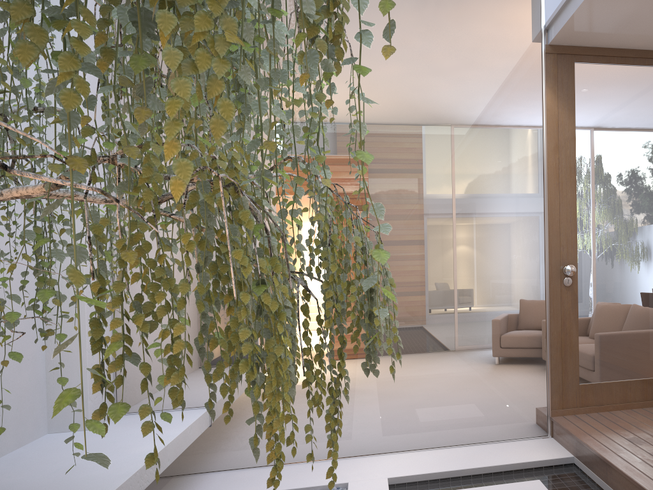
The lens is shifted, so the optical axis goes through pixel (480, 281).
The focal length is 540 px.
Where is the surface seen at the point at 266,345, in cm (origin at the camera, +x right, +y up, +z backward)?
(-35, -11, -90)

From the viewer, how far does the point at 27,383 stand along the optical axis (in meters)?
2.56

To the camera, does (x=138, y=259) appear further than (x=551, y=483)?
No

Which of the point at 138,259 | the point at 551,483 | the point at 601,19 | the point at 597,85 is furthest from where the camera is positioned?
the point at 597,85

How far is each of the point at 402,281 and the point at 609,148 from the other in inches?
64.9

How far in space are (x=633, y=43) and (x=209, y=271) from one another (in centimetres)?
340

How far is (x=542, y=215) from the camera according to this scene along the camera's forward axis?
140 inches

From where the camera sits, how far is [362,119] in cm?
330

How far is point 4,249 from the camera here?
2.42 meters

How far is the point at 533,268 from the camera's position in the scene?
139 inches

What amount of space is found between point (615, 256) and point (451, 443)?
1639 millimetres

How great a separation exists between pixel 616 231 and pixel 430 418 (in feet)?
5.71

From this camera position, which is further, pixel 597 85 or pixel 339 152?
pixel 597 85

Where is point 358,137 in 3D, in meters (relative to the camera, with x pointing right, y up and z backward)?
(-0.75, 0.88, -3.29)

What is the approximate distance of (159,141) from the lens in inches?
33.2

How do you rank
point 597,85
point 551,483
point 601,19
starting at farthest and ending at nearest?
point 597,85
point 601,19
point 551,483

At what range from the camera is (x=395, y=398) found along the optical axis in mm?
3367

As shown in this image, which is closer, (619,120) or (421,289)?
(421,289)

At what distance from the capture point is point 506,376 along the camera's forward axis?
11.5ft

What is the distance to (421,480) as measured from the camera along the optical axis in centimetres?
302

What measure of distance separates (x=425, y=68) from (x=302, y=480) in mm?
2547

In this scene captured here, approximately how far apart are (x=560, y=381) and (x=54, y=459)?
2.69 meters

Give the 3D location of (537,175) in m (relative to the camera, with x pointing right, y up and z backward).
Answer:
(0.38, 0.70, -3.54)
